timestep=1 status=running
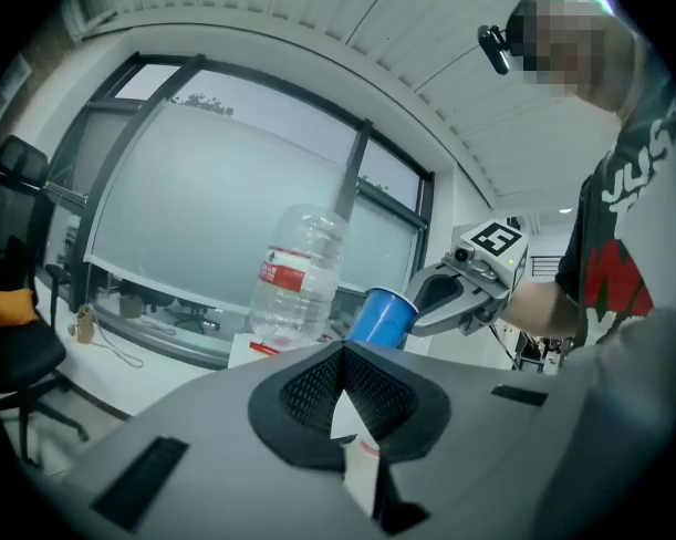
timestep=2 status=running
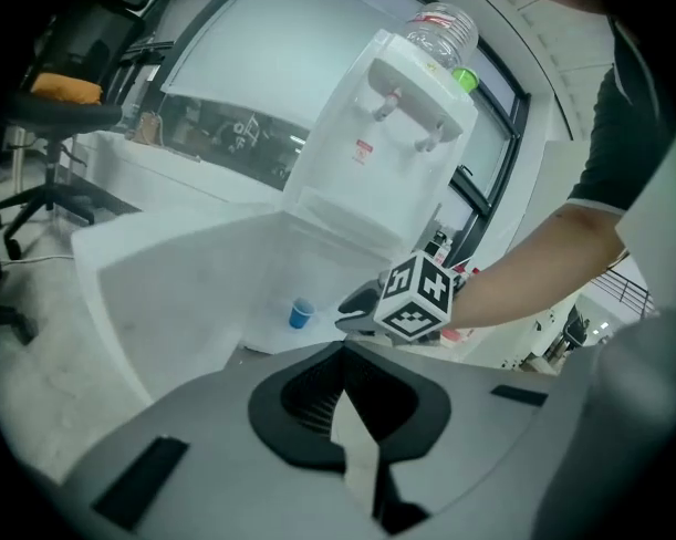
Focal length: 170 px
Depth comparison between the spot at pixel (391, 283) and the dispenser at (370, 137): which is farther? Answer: dispenser at (370, 137)
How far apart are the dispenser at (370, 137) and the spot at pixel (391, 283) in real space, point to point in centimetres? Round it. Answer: 27
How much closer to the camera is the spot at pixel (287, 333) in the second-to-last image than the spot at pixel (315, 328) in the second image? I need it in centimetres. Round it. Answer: 7
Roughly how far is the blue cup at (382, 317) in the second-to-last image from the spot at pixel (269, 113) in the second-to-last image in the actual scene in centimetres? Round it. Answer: 155
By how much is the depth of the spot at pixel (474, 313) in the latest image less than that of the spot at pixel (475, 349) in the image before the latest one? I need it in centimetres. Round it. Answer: 70
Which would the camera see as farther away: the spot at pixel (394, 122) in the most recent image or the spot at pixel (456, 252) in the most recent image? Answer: spot at pixel (456, 252) in the most recent image
